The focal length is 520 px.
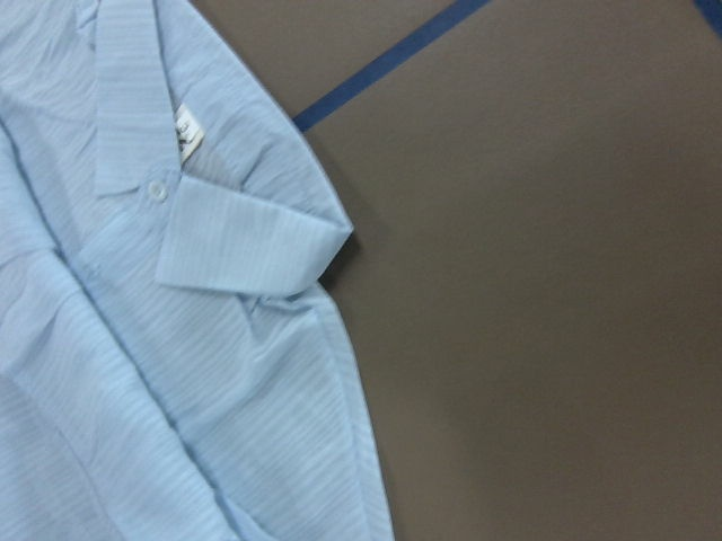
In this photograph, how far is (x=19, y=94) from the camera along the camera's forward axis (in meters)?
0.331

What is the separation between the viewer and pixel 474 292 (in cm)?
24.6

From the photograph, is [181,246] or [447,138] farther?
[181,246]

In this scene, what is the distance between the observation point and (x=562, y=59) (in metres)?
0.234

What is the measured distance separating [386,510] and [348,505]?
0.79 inches

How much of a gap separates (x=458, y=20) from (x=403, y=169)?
74mm

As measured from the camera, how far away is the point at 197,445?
0.950 ft

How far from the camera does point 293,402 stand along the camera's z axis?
27.1 centimetres

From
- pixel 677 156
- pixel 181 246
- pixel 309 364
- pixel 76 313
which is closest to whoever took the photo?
pixel 677 156

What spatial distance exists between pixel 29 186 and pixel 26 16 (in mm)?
110

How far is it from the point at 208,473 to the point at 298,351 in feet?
0.297

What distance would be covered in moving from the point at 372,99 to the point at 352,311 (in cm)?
10.7

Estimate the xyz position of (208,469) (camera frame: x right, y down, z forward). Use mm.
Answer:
(-85, 111, 288)

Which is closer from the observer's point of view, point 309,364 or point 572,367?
point 572,367

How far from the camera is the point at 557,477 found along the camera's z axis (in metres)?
0.234

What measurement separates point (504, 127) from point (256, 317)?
157 mm

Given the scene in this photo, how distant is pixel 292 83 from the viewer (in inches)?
10.77

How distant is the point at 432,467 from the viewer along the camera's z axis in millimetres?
251

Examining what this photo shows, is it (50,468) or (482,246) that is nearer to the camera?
(482,246)

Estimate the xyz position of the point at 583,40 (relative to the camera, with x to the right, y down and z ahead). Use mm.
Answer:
(98, -102, 232)

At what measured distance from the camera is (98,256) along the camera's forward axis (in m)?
0.306

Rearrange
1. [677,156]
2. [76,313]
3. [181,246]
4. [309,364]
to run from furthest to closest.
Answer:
1. [76,313]
2. [181,246]
3. [309,364]
4. [677,156]

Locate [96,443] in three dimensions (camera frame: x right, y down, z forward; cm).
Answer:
(-15.7, 10.3, 30.7)
